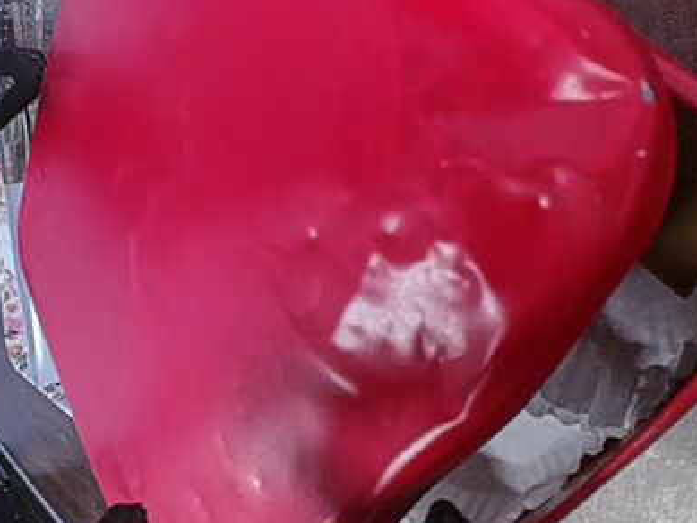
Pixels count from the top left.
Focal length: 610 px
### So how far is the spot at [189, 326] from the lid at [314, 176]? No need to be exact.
5 cm

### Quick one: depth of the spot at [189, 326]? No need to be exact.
13 cm

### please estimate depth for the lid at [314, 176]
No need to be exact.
10 cm

